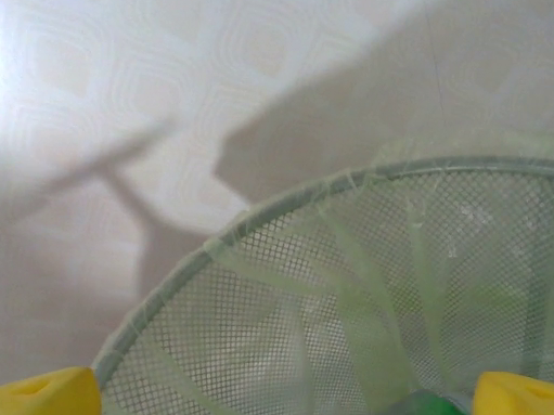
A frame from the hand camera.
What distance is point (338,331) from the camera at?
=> Approximately 26.4 centimetres.
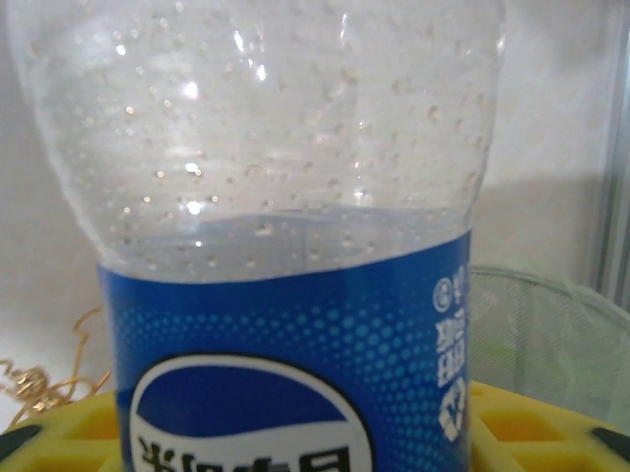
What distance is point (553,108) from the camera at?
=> Approximately 38.1 centimetres.
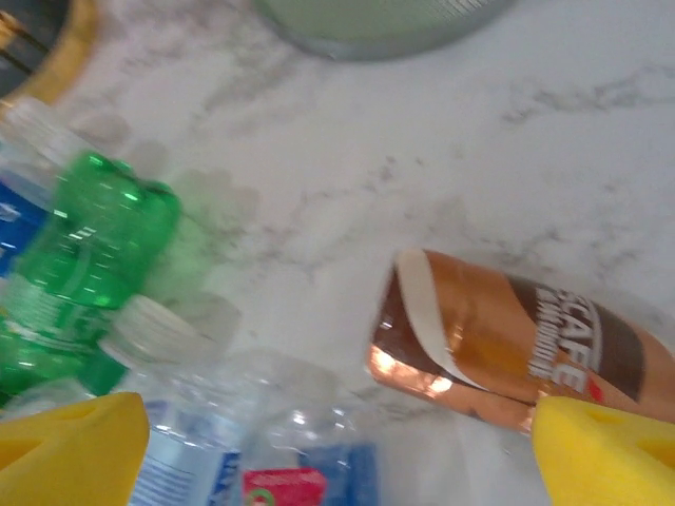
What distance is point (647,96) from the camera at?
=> Approximately 20.8 centimetres.
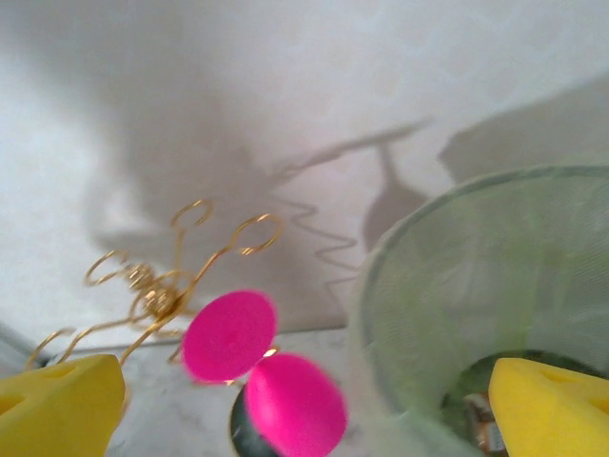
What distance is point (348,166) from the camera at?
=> Approximately 40.0 centimetres.
